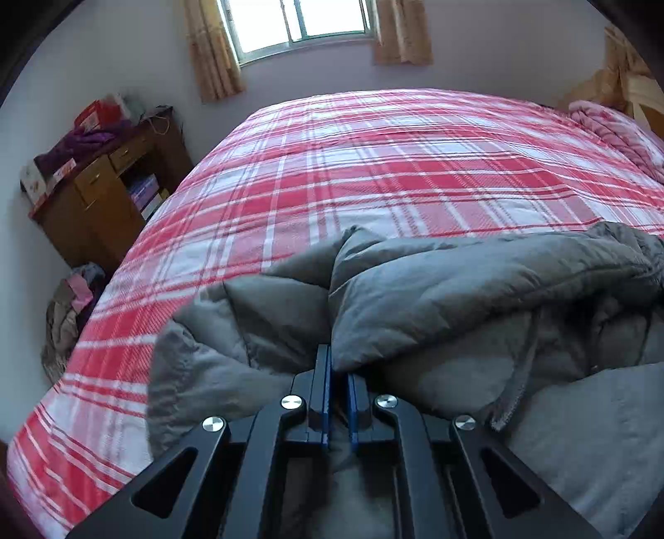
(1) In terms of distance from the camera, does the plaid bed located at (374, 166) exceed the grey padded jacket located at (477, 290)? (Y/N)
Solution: Y
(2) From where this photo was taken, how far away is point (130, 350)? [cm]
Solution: 16 centimetres
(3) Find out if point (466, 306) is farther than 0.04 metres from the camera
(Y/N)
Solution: Y
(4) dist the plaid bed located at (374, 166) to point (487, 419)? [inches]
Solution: 11 inches
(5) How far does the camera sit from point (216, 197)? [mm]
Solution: 289 millimetres
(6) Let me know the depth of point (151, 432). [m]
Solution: 0.09 metres
